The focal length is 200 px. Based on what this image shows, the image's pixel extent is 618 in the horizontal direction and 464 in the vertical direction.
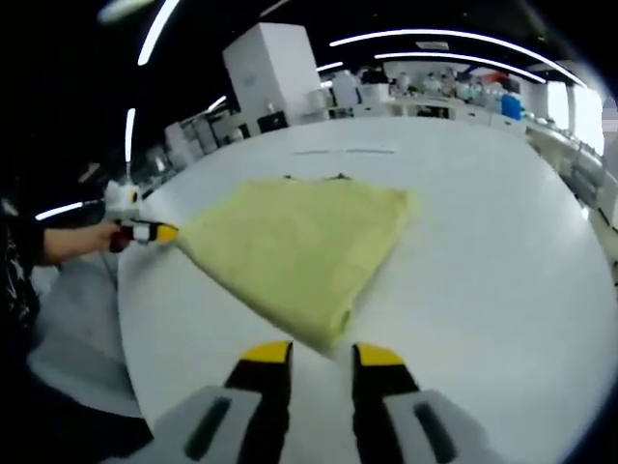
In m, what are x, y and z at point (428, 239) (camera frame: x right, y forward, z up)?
(0.107, 0.177, 0.008)

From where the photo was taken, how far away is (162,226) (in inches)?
11.47

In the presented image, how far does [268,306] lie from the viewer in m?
0.163

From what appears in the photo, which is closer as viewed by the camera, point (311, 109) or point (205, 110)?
point (311, 109)

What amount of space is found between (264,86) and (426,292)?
320.1 centimetres

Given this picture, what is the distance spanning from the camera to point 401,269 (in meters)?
0.160

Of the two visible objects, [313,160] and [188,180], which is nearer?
[313,160]

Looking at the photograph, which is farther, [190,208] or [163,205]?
[163,205]

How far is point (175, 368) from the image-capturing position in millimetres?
128

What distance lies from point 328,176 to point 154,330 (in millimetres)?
355

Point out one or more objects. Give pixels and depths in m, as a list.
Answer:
- table [483,242]: 0.153 m

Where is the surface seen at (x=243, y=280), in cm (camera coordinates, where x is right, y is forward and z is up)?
(-7.5, 19.4, -3.3)

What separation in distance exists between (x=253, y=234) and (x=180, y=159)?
6.132 metres

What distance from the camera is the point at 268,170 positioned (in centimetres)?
46.9

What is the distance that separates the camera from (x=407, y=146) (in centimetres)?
39.5

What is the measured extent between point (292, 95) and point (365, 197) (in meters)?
2.963

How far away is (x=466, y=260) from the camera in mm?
145

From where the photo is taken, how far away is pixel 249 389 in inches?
2.49
